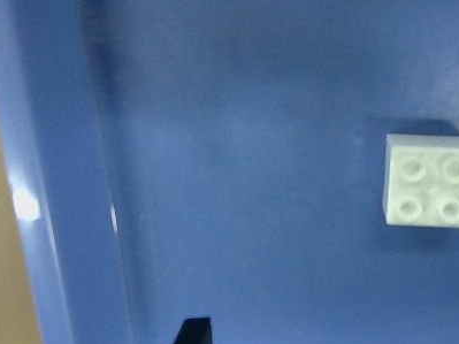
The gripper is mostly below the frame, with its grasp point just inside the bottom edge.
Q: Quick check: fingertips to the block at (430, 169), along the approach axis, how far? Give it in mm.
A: Approx. 52 mm.
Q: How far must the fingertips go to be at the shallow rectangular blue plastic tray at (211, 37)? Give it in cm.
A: Approx. 12.6 cm.
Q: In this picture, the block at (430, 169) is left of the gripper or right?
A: Right.
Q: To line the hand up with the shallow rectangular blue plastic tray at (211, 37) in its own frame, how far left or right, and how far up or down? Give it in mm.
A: Left: 53 mm / up: 92 mm.
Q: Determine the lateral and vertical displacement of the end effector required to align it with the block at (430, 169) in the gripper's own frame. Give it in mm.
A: Right: 34 mm / up: 40 mm.
